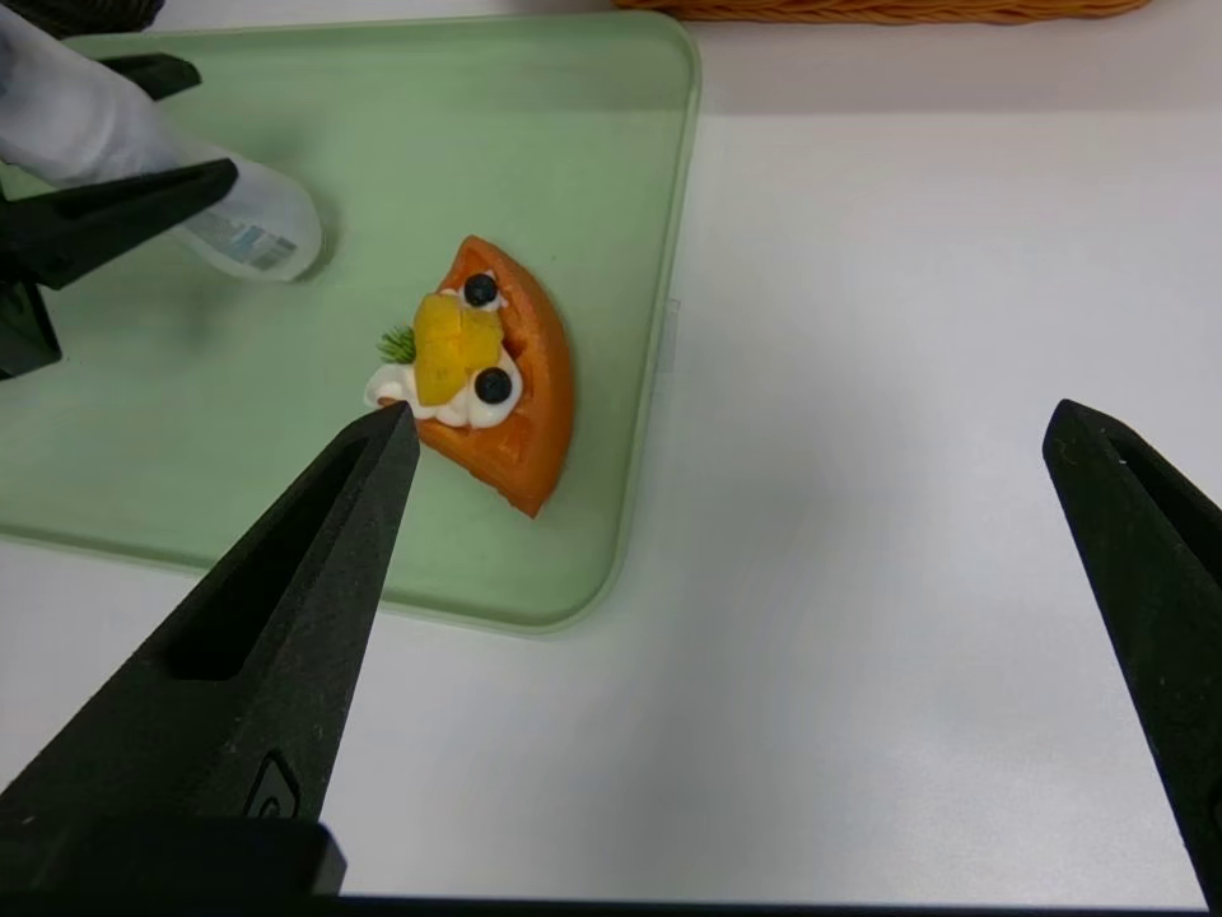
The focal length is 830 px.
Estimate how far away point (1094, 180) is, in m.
0.311
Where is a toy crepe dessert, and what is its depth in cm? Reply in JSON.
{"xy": [477, 361], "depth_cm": 29.5}
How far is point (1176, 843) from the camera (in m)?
0.258
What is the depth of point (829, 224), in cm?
33.2
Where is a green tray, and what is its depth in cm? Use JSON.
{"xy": [494, 129], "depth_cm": 38.0}
